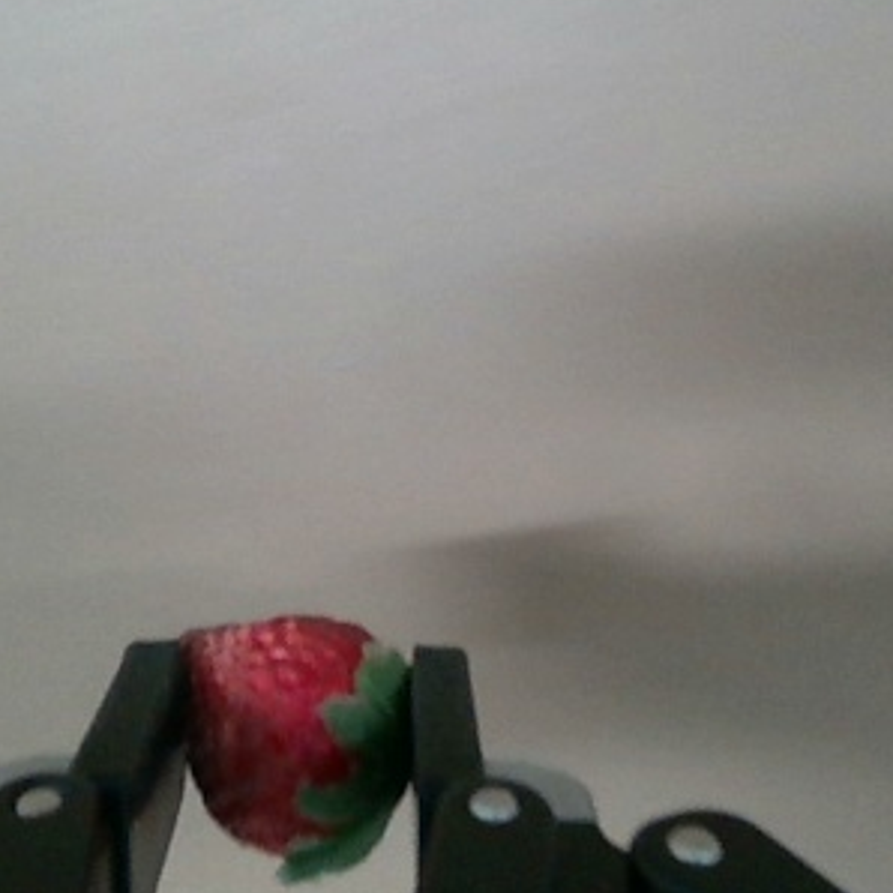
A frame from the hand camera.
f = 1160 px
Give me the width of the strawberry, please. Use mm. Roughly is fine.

Around 28mm

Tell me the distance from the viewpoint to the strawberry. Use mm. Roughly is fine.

Around 136mm

